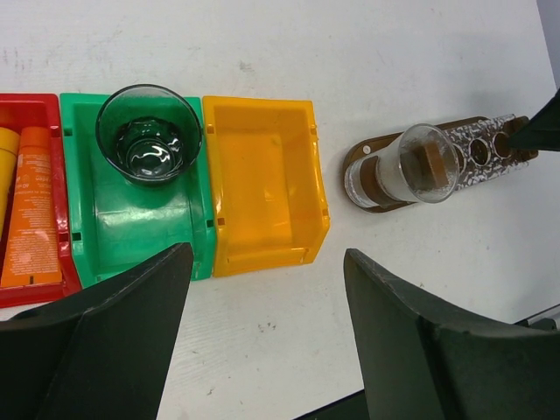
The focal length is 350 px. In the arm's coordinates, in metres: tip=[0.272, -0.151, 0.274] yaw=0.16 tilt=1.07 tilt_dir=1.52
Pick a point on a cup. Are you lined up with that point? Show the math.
Cup: at (149, 131)
Where the gripper would land, going straight down: (200, 258)
Error right in the image ≈ -0.056 m
Error up in the image ≈ 0.120 m
Image right, in the arm's axes = (cos(yaw), sin(yaw)) = (cos(0.16), sin(0.16)) = (0.987, 0.159)
Image up, in the arm's axes = (-sin(yaw), cos(yaw)) = (-0.159, 0.987)
Move = error right × image right + error up × image up = -0.056 × (0.987, 0.159) + 0.120 × (-0.159, 0.987) = (-0.074, 0.110) m
New position = tip + move = (0.272, -0.151) + (-0.074, 0.110) = (0.198, -0.041) m
Length of the move = √((-0.074)² + 0.110²) = 0.133 m
Lined up (within 0.02 m)? 0.133 ≥ 0.02, so no
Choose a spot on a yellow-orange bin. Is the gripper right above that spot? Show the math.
Yellow-orange bin: at (271, 209)
Where the gripper would land, going straight down: (200, 258)
Error right in the image ≈ 0.090 m
Error up in the image ≈ 0.062 m
Image right, in the arm's axes = (cos(yaw), sin(yaw)) = (cos(0.16), sin(0.16)) = (0.987, 0.159)
Image up, in the arm's axes = (-sin(yaw), cos(yaw)) = (-0.159, 0.987)
Move = error right × image right + error up × image up = 0.090 × (0.987, 0.159) + 0.062 × (-0.159, 0.987) = (0.079, 0.076) m
New position = tip + move = (0.272, -0.151) + (0.079, 0.076) = (0.351, -0.075) m
Length of the move = √(0.079² + 0.076²) = 0.110 m
Lined up (within 0.02 m)? 0.110 ≥ 0.02, so no
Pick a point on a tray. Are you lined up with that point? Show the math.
Tray: at (125, 222)
Where the gripper would land, going straight down: (200, 258)
Error right in the image ≈ -0.074 m
Error up in the image ≈ 0.037 m
Image right, in the arm's axes = (cos(yaw), sin(yaw)) = (cos(0.16), sin(0.16)) = (0.987, 0.159)
Image up, in the arm's axes = (-sin(yaw), cos(yaw)) = (-0.159, 0.987)
Move = error right × image right + error up × image up = -0.074 × (0.987, 0.159) + 0.037 × (-0.159, 0.987) = (-0.079, 0.025) m
New position = tip + move = (0.272, -0.151) + (-0.079, 0.025) = (0.193, -0.126) m
Length of the move = √((-0.079)² + 0.025²) = 0.083 m
Lined up (within 0.02 m)? 0.083 ≥ 0.02, so no
